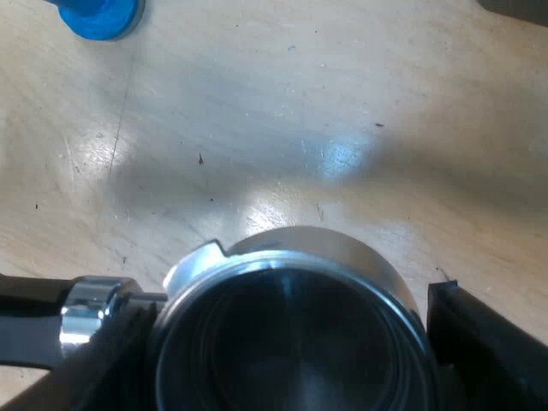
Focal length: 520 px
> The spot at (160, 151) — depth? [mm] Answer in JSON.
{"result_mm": 308}
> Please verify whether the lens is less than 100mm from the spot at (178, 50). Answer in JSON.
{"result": false}
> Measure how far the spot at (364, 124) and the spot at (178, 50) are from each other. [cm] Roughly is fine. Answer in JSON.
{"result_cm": 11}
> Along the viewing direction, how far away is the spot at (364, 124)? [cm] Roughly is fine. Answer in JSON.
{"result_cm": 28}
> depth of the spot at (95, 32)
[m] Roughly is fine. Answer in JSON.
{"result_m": 0.29}
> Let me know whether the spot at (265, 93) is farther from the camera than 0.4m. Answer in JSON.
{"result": false}
